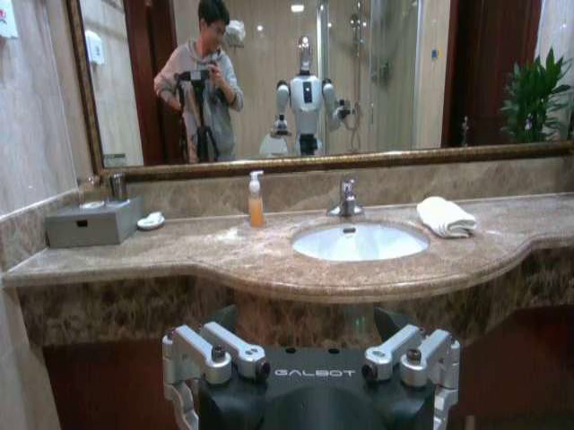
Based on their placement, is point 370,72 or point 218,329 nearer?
point 218,329

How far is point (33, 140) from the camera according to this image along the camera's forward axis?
810 millimetres

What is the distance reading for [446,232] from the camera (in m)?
0.744

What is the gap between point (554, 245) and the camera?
72.4cm

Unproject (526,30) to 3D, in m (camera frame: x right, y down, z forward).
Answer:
(1.101, -0.655, 1.349)

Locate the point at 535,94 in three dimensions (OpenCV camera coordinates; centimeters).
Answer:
(90.9, -34.3, 107.2)

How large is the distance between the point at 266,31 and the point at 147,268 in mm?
2417

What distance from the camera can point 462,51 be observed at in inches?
70.28

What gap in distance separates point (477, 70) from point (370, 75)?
1.176 m

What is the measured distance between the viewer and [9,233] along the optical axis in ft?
2.365

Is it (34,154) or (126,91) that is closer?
(34,154)

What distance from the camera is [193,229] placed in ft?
3.000

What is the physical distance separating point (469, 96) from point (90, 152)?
1.972 meters

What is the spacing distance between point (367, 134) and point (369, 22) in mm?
767

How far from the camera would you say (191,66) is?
5.405ft

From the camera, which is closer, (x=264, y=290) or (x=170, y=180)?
(x=264, y=290)

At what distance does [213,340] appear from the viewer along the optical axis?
12.7 cm

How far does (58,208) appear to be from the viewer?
2.860 feet

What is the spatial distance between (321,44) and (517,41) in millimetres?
1652

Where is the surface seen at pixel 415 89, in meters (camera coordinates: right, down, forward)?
(0.969, -0.753, 2.248)

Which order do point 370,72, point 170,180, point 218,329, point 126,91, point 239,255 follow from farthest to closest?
point 370,72
point 126,91
point 170,180
point 239,255
point 218,329

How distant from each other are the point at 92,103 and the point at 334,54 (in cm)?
229.1

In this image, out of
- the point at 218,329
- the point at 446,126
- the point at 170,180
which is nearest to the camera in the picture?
the point at 218,329
